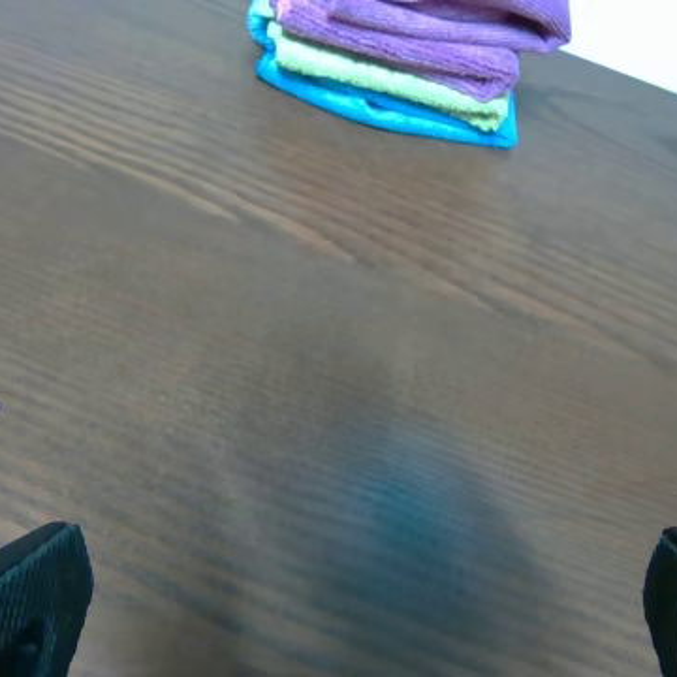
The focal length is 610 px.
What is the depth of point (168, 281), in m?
0.270
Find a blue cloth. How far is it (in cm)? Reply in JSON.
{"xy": [377, 110], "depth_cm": 37.9}
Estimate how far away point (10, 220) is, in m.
0.269
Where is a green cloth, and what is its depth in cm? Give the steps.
Position in the image: (309, 59)
Edges: (275, 43), (504, 118)
Apparent size = sqrt((504 - 275)**2 + (118 - 43)**2) = 241 px
Real size ~ 14.8 cm
Depth = focal length * real size / apparent size = 610 * 14.8 / 241 = 37.5 cm
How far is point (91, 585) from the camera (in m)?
0.099
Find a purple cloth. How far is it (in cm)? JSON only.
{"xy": [456, 40], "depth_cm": 35.2}
